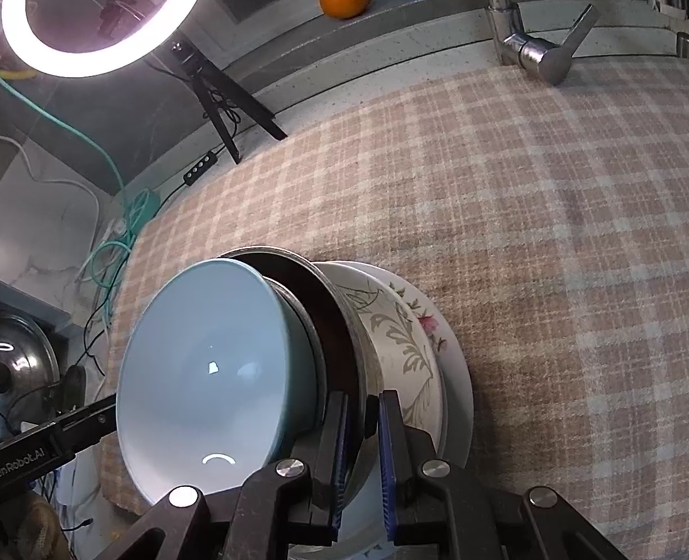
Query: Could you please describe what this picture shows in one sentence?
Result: A black two-jawed gripper reaches towards a stack of bowls and plates resting on a checked cloth.
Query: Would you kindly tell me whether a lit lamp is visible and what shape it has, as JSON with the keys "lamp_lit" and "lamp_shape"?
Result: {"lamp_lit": true, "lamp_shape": "ring"}
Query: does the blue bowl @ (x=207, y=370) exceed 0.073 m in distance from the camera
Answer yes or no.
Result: Yes.
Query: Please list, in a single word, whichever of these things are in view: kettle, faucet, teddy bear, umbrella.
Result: Faucet
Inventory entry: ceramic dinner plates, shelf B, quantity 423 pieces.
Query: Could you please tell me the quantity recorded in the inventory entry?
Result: 423 pieces
